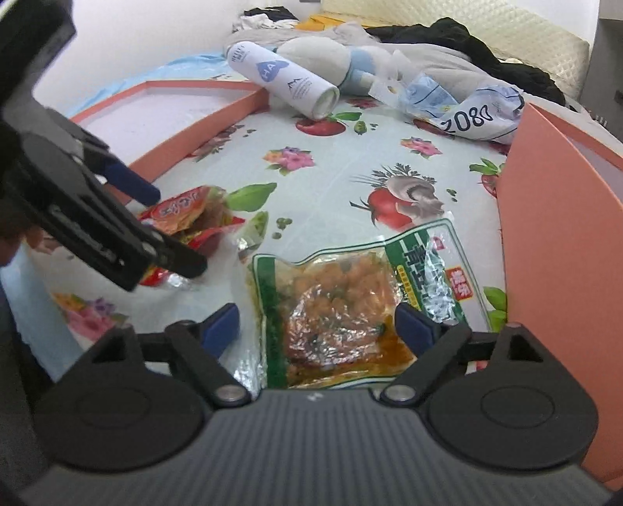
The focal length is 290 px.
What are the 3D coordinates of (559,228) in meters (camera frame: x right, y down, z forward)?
(0.142, -0.008, 0.124)

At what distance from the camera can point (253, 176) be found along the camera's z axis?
0.890 feet

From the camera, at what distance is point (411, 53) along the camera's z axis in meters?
0.511

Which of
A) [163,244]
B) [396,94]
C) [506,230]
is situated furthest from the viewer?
[396,94]

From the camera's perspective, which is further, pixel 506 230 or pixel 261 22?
pixel 261 22

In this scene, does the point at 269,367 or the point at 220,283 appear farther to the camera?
the point at 220,283

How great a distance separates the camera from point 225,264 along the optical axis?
19.0 cm

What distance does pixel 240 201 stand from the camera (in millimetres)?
243

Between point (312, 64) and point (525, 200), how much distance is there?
0.362 metres

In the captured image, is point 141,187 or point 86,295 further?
point 141,187

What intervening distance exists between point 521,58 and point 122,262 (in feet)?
6.678

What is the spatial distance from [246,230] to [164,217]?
0.211 feet

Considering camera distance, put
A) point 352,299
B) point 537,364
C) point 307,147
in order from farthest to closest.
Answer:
1. point 307,147
2. point 352,299
3. point 537,364

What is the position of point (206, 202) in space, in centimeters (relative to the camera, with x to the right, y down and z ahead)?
(-7.8, -2.8, 19.4)

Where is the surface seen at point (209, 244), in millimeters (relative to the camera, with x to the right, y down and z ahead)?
(-79, 2, 203)

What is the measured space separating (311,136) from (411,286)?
245 mm

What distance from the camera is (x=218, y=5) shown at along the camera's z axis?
1.304m

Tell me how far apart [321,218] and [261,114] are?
0.251 metres

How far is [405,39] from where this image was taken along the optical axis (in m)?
0.714

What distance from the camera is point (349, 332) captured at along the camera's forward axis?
0.497 feet

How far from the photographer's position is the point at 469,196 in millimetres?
282

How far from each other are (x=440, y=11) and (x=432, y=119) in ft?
5.195

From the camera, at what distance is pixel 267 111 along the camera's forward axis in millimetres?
409
